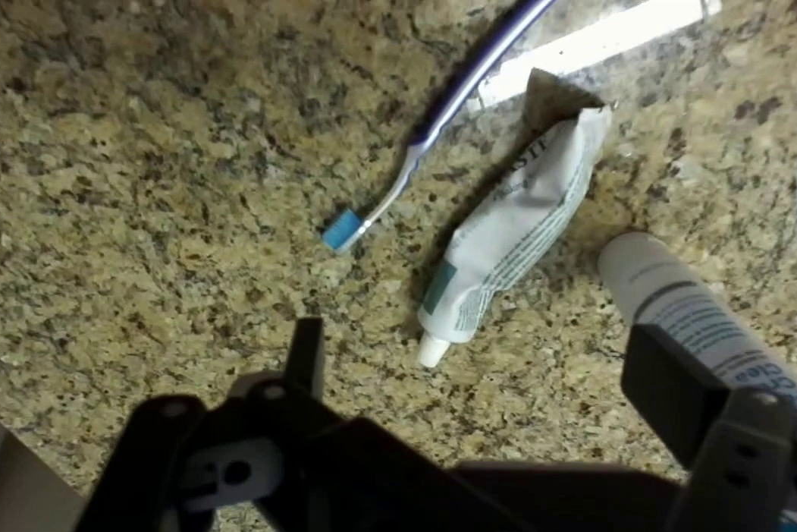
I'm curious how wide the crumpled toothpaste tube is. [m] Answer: about 0.042 m
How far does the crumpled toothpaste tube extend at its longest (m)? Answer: about 0.147 m
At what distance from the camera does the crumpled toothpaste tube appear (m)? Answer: about 0.281 m
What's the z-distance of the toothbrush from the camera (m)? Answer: about 0.269 m
